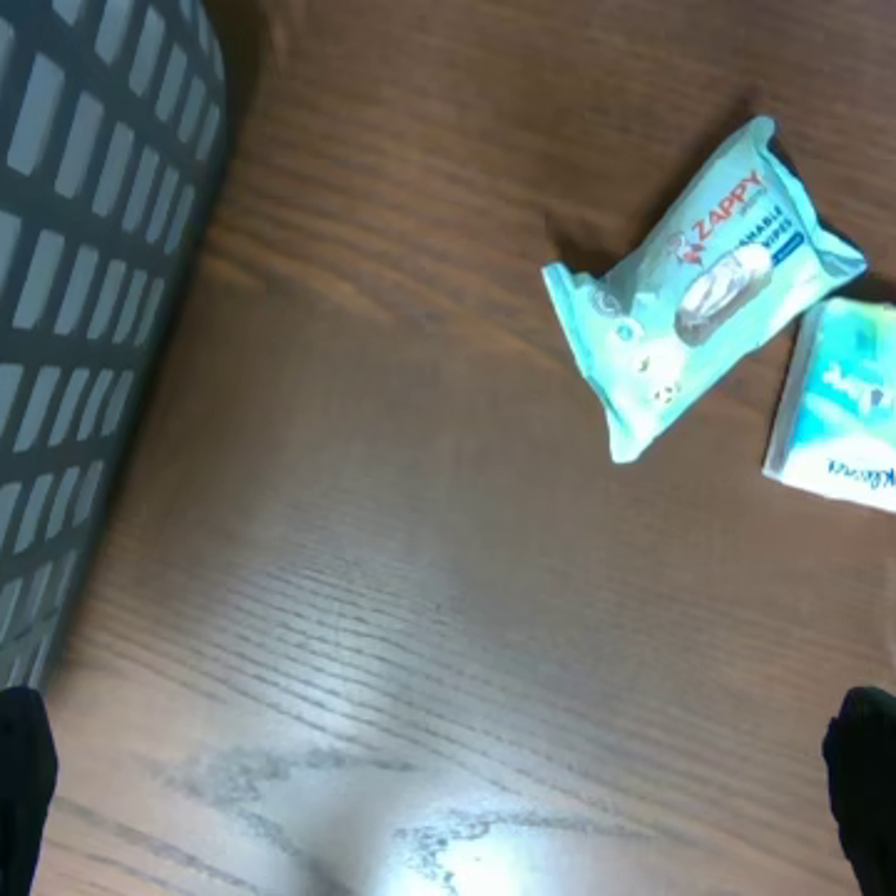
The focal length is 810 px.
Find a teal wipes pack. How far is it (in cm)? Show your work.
Position in the image: (737, 262)
Endpoints: (580, 370), (811, 205)
Span in pixels = √((811 - 580)² + (370 - 205)²) = 284 px
Actual span ≈ 10.4 cm
Distance from the camera = focal length × actual span / span in pixels = 810 × 10.4 / 284 = 29.7 cm
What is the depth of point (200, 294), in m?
0.350
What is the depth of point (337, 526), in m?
0.349
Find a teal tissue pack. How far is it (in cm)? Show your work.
Position in the image: (877, 352)
Endpoints: (835, 499), (888, 307)
Span in pixels = √((888 - 835)² + (499 - 307)²) = 199 px
Actual span ≈ 7.5 cm
Distance from the camera = focal length × actual span / span in pixels = 810 × 7.5 / 199 = 30.5 cm
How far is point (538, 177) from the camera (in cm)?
33.7
